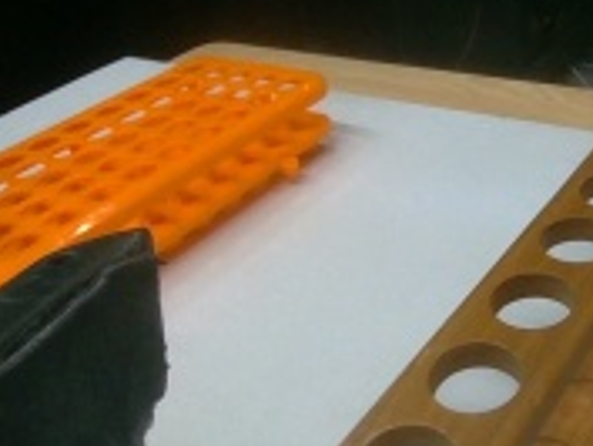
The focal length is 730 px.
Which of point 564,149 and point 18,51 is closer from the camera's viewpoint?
point 564,149

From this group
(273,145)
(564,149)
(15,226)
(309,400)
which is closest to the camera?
(309,400)

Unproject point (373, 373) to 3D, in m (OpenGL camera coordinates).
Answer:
(0.032, -0.062, -0.298)

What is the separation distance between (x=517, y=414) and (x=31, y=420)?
0.116 metres

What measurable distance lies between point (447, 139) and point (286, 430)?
233mm

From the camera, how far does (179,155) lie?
1.316 ft

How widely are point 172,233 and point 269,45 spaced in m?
1.450

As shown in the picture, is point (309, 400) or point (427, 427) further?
point (309, 400)

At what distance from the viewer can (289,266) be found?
375 millimetres

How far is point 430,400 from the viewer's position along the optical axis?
166 mm

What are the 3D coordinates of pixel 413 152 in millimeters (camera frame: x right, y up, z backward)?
(73, 43, -445)

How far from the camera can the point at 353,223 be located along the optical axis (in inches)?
15.53

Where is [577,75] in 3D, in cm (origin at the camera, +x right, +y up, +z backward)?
(76.9, 40.6, -189.2)

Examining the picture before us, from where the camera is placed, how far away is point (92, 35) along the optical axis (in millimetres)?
1309

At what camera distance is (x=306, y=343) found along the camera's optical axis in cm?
32.4

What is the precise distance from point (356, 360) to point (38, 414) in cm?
24.6

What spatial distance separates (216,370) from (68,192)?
13.1 centimetres

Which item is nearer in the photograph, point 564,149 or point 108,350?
point 108,350

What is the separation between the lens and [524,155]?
41.1 centimetres

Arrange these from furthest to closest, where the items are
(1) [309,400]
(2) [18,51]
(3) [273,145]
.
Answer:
(2) [18,51], (3) [273,145], (1) [309,400]

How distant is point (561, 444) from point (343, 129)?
0.303m

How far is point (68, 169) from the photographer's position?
413 mm

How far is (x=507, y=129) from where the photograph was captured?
443 mm
